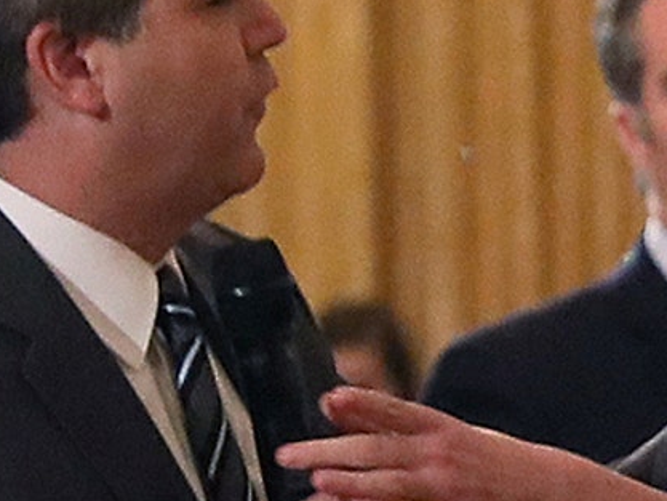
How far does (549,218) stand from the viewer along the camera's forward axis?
12103 millimetres

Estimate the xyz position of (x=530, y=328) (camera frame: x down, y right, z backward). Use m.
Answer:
(0.09, 0.23, -7.36)

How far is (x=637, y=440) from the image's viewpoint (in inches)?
282

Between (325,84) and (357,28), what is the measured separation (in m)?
0.12

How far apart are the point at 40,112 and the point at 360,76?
7010 millimetres

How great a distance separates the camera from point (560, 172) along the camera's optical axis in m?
12.1

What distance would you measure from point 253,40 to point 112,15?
203 millimetres

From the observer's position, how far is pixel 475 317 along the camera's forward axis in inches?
476

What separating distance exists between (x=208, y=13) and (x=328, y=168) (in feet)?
22.8

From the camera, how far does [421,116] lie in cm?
1211

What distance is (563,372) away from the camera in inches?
286

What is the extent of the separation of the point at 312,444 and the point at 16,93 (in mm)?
545

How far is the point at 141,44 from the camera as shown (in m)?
4.96

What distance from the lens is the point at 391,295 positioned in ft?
39.7

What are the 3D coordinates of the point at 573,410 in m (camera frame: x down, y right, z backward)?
(0.18, 0.27, -7.22)

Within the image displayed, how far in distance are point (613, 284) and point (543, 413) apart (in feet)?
1.07

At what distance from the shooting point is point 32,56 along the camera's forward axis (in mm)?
4903

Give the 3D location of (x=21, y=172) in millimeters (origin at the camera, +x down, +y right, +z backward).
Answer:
(-61, -243, -4950)
